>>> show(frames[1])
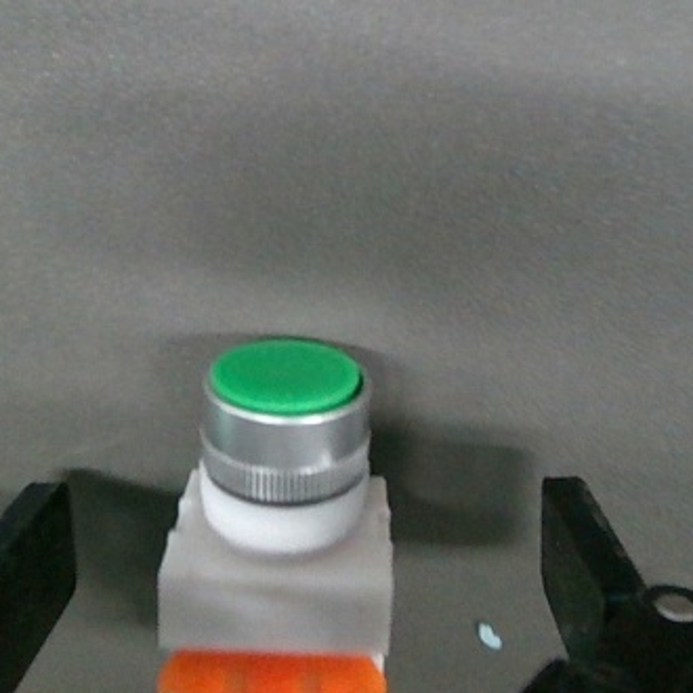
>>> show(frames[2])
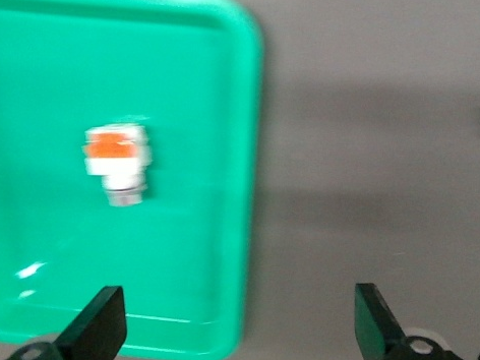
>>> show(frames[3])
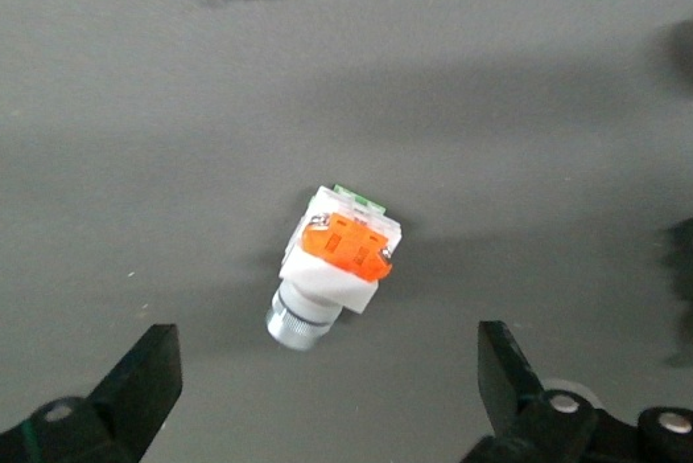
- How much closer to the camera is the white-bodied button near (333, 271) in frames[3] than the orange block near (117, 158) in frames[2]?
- 10.7cm
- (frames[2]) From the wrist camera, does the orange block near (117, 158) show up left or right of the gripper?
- left
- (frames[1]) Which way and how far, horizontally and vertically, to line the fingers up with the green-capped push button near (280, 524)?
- left: 0.2cm; up: 2.0cm
